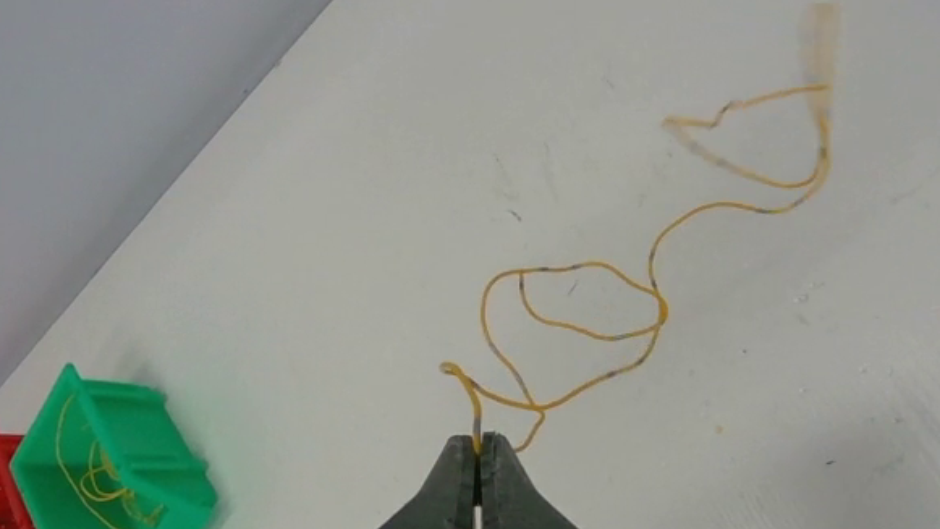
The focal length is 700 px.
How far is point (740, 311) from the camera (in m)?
0.380
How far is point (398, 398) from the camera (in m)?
0.496
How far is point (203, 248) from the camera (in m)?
0.640
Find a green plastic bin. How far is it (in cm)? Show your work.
Location: (91, 513)
Edge pixels: (26, 507), (184, 440)
Apparent span = sqrt((184 - 26)^2 + (507 - 440)^2) = 172 px
Actual span ≈ 14.2 cm
Depth = focal length * actual span / apparent span = 700 * 14.2 / 172 = 57.8 cm
